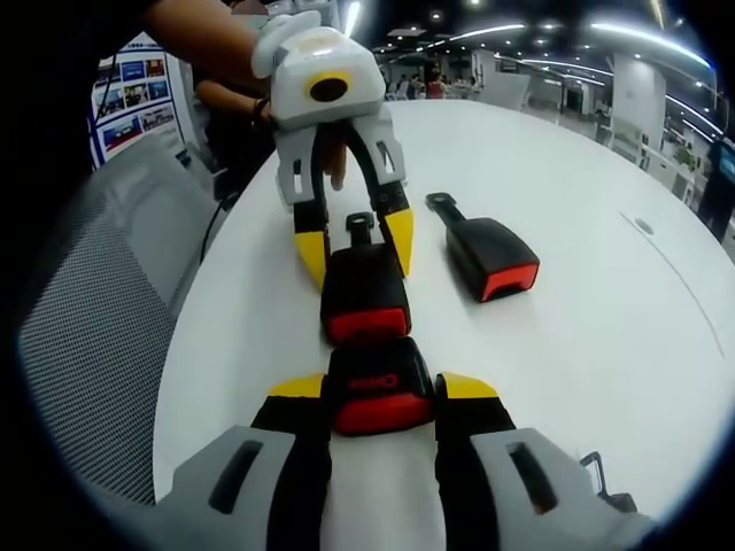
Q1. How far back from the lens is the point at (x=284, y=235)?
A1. roughly 260 mm

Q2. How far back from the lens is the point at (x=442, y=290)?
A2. roughly 178 mm

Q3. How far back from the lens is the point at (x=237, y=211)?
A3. roughly 334 mm

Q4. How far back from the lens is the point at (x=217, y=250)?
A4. roughly 259 mm

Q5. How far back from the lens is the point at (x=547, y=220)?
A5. roughly 219 mm

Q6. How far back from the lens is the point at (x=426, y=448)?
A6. roughly 99 mm

